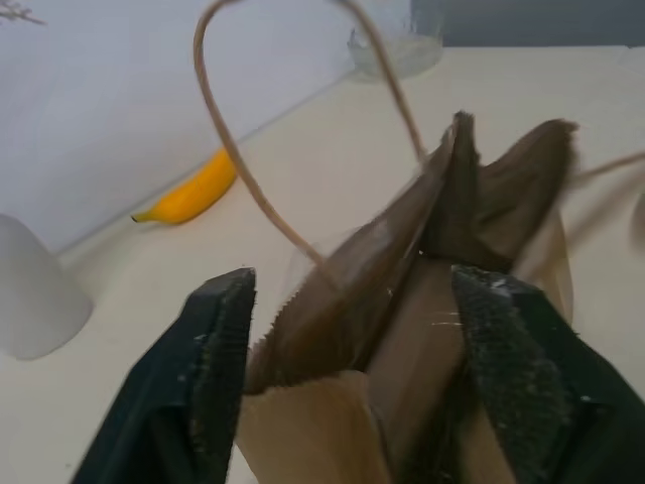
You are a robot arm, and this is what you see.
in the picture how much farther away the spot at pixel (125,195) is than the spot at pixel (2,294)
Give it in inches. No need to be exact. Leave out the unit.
8
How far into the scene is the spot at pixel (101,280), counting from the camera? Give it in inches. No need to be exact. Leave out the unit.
17
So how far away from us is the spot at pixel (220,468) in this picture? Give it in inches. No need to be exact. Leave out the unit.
3
